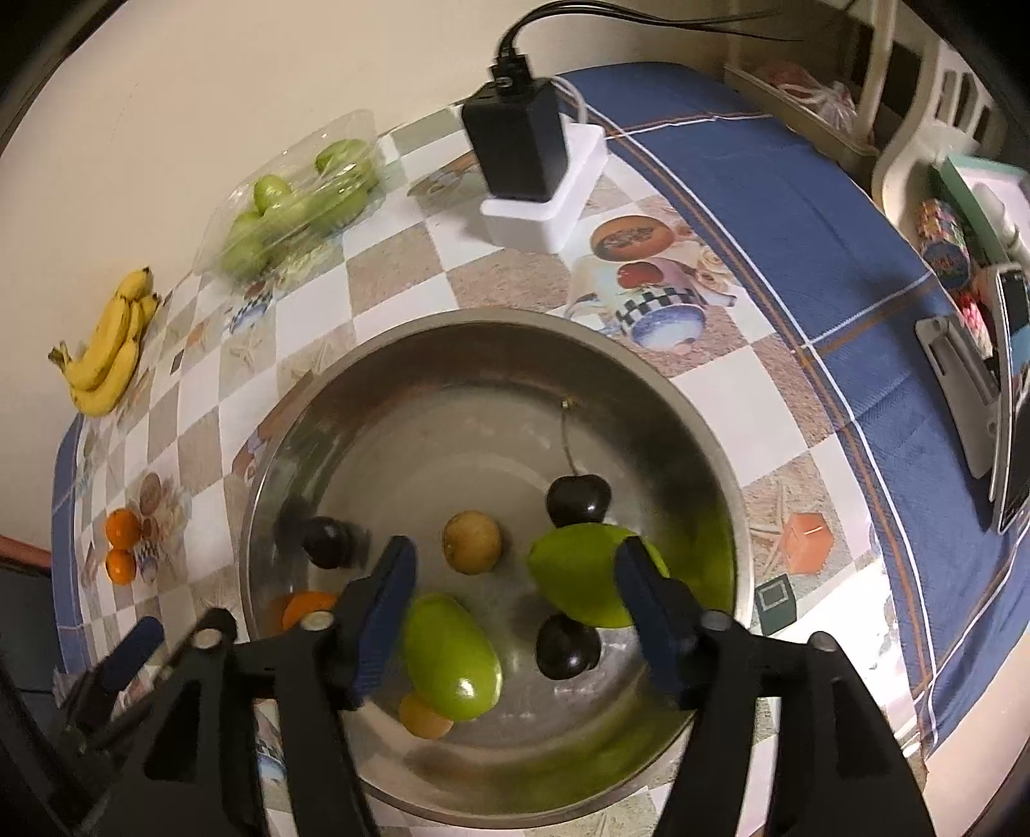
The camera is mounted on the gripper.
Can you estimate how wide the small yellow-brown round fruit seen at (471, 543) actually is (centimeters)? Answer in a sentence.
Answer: In reality, the small yellow-brown round fruit seen at (471, 543) is 2.5 cm wide.
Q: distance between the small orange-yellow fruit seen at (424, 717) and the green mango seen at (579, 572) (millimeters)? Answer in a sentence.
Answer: The vector from the small orange-yellow fruit seen at (424, 717) to the green mango seen at (579, 572) has a length of 97 mm.
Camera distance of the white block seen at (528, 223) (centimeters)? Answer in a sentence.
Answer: The z-distance from the camera to the white block seen at (528, 223) is 19.7 cm.
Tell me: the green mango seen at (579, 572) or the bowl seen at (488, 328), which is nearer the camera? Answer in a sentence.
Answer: Depth-wise, of the green mango seen at (579, 572) and the bowl seen at (488, 328), the nearer is the green mango.
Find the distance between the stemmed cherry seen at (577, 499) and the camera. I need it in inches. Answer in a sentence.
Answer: The distance from the camera to the stemmed cherry seen at (577, 499) is 6.1 in.
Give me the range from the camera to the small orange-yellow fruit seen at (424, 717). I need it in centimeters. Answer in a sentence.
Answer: Along the camera's viewing axis, the small orange-yellow fruit seen at (424, 717) is 13.8 cm out.
